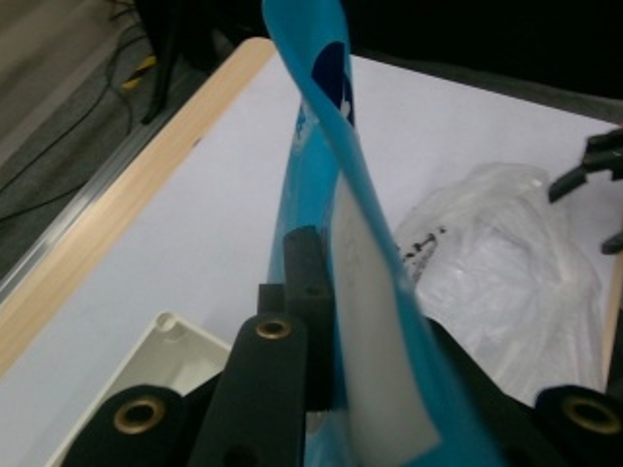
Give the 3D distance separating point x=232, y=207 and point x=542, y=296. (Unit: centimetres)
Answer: 35 centimetres
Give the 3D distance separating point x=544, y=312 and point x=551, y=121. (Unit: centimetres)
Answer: 28 centimetres
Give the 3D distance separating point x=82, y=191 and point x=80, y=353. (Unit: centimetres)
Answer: 110 centimetres
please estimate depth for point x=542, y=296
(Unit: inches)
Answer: 17 inches
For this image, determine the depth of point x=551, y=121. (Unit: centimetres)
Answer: 57 centimetres
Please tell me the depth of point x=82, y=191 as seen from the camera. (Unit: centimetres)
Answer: 134 centimetres
